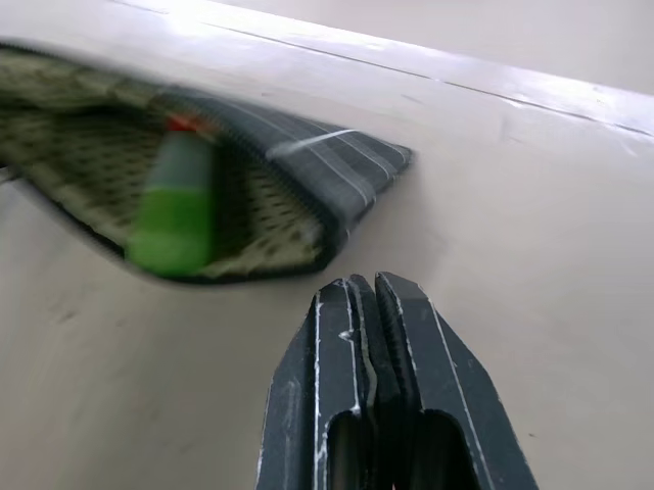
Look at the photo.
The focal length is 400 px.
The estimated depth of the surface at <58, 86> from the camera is 16 centimetres.
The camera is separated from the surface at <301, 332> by 7 centimetres.
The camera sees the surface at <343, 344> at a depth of 7 centimetres.
